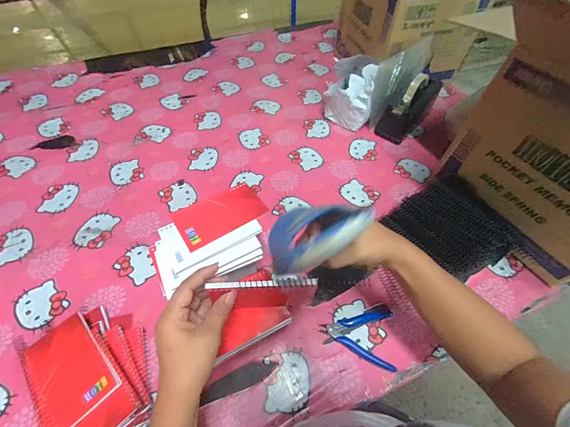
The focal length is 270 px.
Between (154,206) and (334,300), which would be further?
(154,206)

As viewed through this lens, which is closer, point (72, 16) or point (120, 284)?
point (120, 284)

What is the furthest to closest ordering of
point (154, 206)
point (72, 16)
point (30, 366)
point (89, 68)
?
point (72, 16), point (89, 68), point (154, 206), point (30, 366)

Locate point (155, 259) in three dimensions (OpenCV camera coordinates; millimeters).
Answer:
(-186, 67, 392)

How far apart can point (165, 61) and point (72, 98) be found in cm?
31.3

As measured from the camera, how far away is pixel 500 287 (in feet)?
1.64

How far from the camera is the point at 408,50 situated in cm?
74.1

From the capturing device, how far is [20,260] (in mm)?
512

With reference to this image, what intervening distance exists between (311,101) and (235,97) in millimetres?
237

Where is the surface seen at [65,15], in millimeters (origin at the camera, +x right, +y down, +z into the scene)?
(-1037, -935, 1290)

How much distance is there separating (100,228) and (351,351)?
53.3 cm

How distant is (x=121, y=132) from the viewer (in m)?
0.73

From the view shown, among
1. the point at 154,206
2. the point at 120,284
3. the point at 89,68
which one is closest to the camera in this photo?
the point at 120,284

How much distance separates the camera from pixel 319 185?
63.6 centimetres

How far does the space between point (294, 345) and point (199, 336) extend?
208 millimetres

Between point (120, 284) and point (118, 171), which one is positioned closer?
point (120, 284)

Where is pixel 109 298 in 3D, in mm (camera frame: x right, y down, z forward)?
(-305, 148, 475)

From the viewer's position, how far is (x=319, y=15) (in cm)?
180.2

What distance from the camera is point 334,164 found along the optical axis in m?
0.68

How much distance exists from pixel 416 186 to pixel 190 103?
2.158 ft

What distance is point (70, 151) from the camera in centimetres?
68.4

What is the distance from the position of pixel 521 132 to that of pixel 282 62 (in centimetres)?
77.6

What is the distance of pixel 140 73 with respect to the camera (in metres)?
0.90
